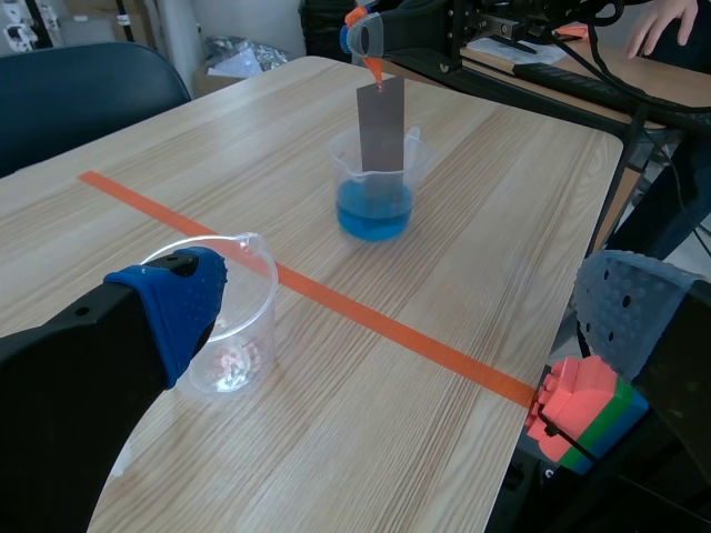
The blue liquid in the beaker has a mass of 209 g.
Operator: Depth reading at the point at [466, 228], in centimetres? Digits only.
Robot: 47.2
Operator: i need the depth for the plate at [380, 123]
Give it in centimetres. Digits only.
Robot: 37.9
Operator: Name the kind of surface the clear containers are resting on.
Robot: A light wood-grain table
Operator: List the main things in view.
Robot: Two clear beakers, blue liquid, grey plate, orange tape, table, chair, robot grippers, coloured blocks, cables, a person's hand
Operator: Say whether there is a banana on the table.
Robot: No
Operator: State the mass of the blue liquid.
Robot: The blue liquid has a mass of 209 g.
Operator: I'd like to know how much farther the point at [629, 174] is than the point at [29, 60] from where the camera is. Give it in centimetres. Digits only.
Robot: 14.4
Operator: does the point at [80, 18] sit further than 65cm away from the lens
Robot: Yes
